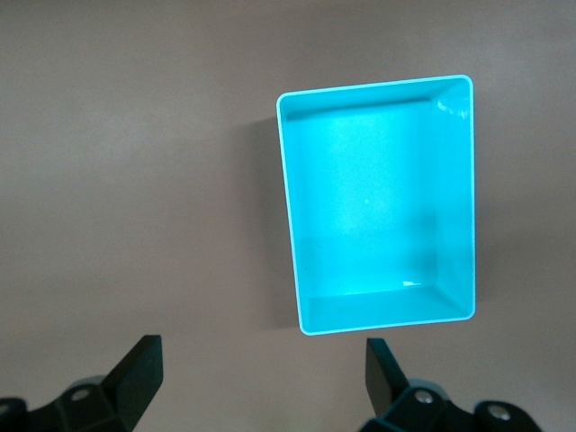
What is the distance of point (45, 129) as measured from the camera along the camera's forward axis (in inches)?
20.44

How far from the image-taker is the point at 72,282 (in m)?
0.558

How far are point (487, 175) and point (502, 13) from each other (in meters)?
0.228

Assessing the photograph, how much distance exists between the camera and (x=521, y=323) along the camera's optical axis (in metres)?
0.567

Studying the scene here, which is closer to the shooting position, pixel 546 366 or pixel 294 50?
pixel 294 50

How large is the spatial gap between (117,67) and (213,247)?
301mm

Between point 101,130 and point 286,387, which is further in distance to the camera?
point 286,387

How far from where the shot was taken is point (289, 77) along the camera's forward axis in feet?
1.660

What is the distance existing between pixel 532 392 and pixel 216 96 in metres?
0.709

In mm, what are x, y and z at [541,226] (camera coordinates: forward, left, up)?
(540, -393, -14)

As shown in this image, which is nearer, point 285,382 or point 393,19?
point 393,19

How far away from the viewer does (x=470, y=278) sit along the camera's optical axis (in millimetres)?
467

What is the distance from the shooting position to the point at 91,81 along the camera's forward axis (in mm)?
508

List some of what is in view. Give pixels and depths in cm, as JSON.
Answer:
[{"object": "bin", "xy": [369, 207], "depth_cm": 54.0}]

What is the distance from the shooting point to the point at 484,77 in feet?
1.656

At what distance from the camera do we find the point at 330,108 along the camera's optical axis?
514mm

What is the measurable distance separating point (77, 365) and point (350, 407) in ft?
1.537

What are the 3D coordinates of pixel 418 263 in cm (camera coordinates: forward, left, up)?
(55.4, -20.5, -7.3)
